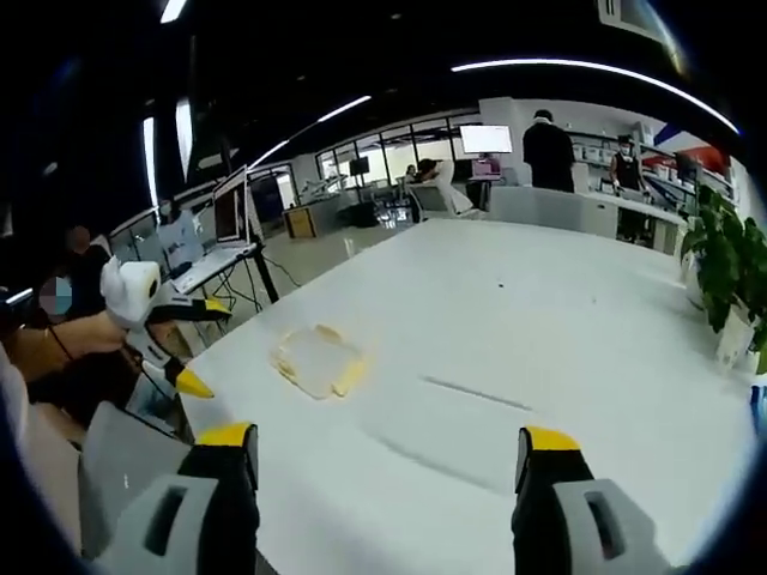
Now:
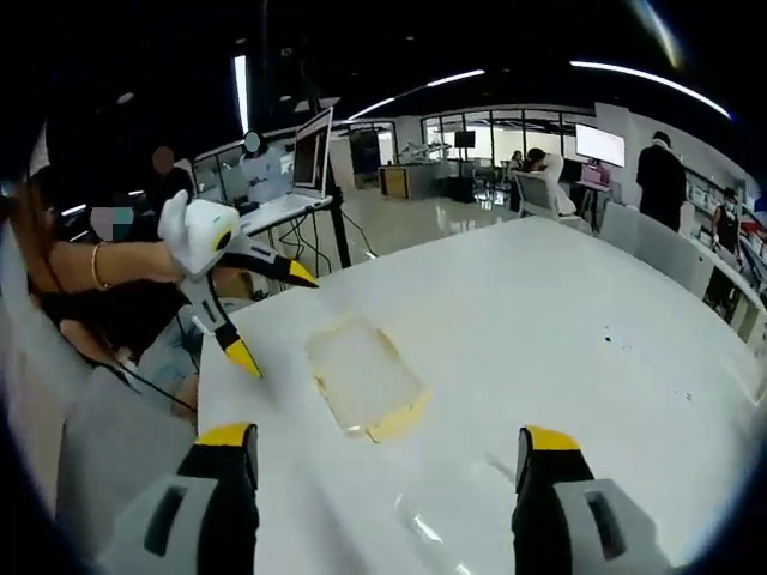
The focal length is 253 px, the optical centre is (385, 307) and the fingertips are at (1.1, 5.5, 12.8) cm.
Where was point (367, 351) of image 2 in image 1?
[316, 344]
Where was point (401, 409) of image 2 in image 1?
[353, 369]
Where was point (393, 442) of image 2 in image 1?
[354, 391]
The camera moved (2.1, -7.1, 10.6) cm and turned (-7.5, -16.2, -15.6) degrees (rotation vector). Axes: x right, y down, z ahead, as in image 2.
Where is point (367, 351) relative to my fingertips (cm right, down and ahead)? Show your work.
In image 1: (316, 344)
Lens distortion: small
With the camera's turn undone = (316, 344) rotated by (7.5, 16.2, 15.6) degrees = (386, 301)
Parallax in y = 301 − 351 = -50 px
Pixels from centre = 301 − 307 = -6 px
Depth = (focal length × move down − pixels from centre × move ahead) ÷ parallax = (253 × (-7.1) − (-6) × 10.6) ÷ (-50) = (-1796.3 − (-63.6)) ÷ (-50) = -1732.7 ÷ (-50) = 34.7 cm
Right of the camera = (x − centre x) × depth ÷ focal length = (367 − 385) × 34.7 ÷ 253 = -2.5 cm
Down from the camera = (y − centre y) × depth ÷ focal length = (351 − 307) × 34.7 ÷ 253 = 6.0 cm
Offset = (right, down, depth) − fingertips = (-2.5, 6.0, 34.7) − (1.1, 5.5, 12.8) = (-3.6, 0.5, 21.9) cm
Between the fingers? no
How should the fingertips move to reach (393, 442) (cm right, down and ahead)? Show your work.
In image 1: (354, 391)
Lens distortion: too large to triangulate
Depth ≈ 23.1 cm
Right of the camera ≈ 0.9 cm
Down from the camera ≈ 13.8 cm
Offset = (right, down, depth) − fingertips = (0.9, 13.8, 23.1) − (1.1, 5.5, 12.8) = (-0.2, 8.3, 10.3) cm
Between the fingers? no
